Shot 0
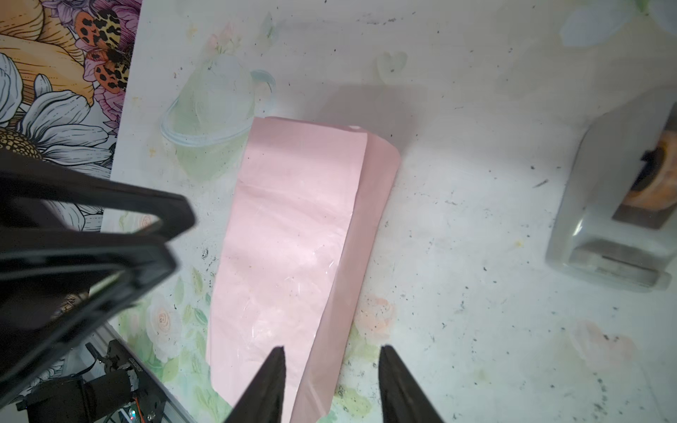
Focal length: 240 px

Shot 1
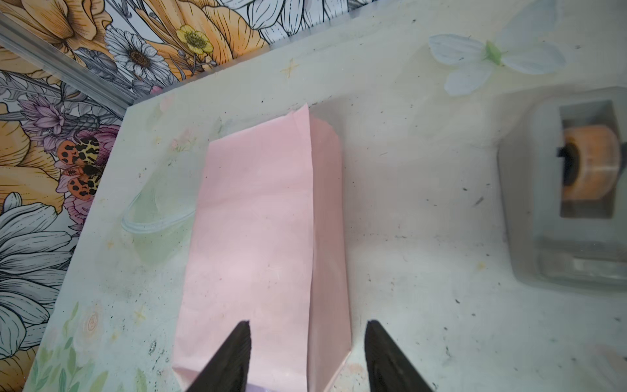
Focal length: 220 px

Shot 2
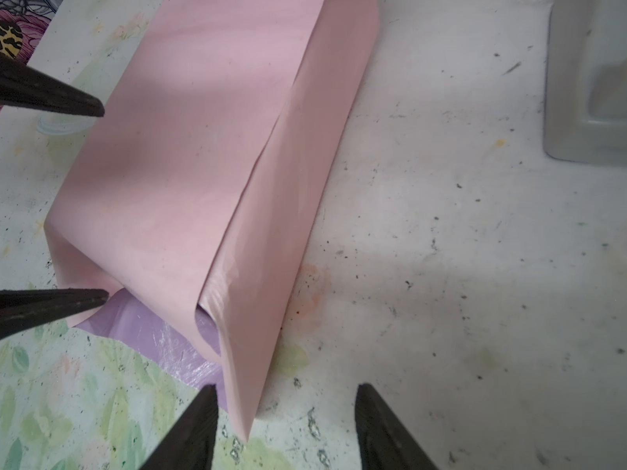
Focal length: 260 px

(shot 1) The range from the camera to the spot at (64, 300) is 46.3 cm.
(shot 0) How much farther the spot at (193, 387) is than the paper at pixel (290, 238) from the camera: 17.3 cm.
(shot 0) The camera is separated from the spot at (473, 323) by 21.7 cm.
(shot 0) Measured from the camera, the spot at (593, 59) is 18.8 cm away.
